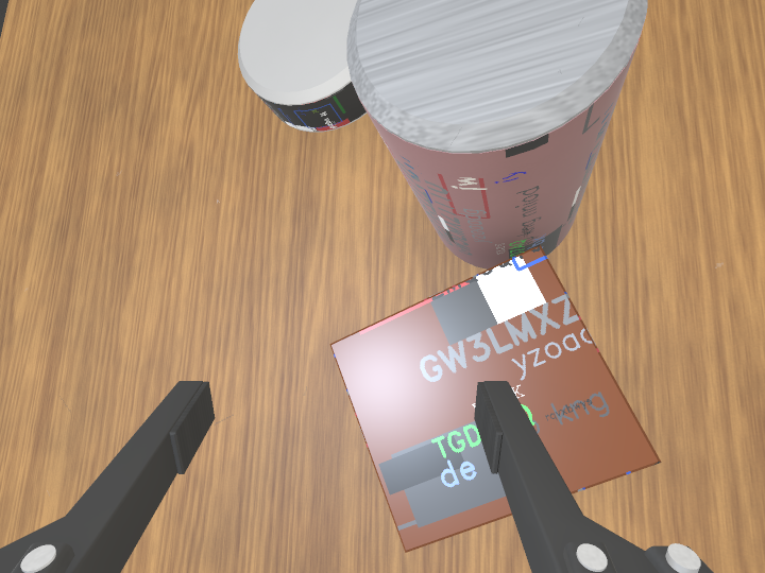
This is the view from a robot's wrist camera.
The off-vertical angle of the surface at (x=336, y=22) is 90 deg.
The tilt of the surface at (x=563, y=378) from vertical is 90 deg.
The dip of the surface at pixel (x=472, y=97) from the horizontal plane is 0 deg.
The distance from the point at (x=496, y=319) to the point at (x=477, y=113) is 0.08 metres.
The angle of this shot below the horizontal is 70 deg.
